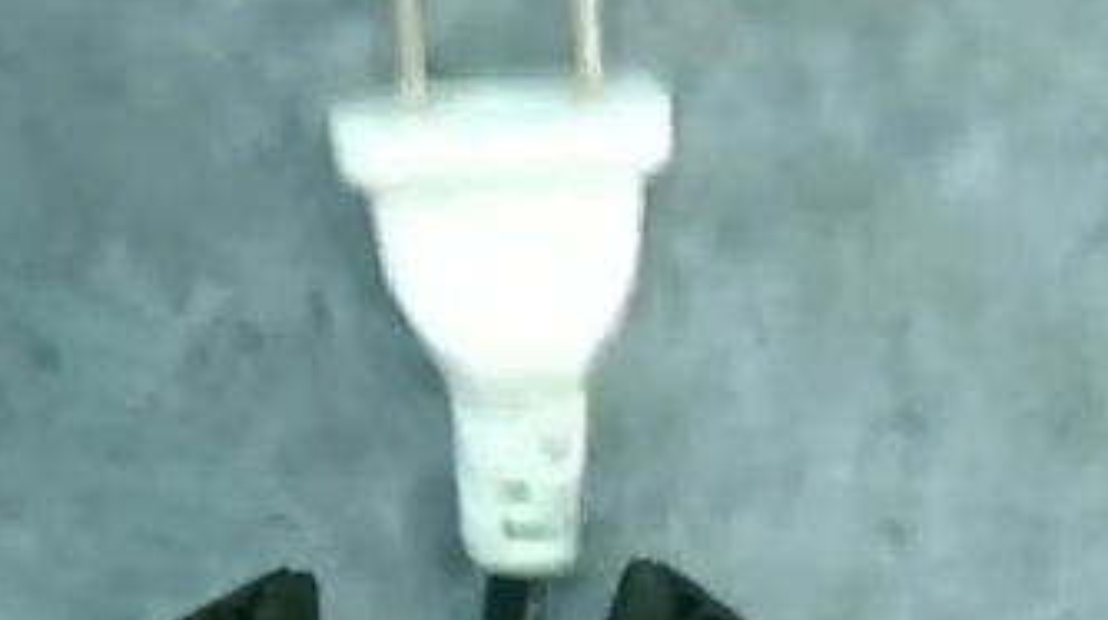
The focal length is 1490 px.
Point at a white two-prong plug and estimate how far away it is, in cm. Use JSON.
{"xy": [505, 180], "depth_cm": 10.7}
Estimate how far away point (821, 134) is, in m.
0.11
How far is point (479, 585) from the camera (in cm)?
13.1
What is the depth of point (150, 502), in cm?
12.9
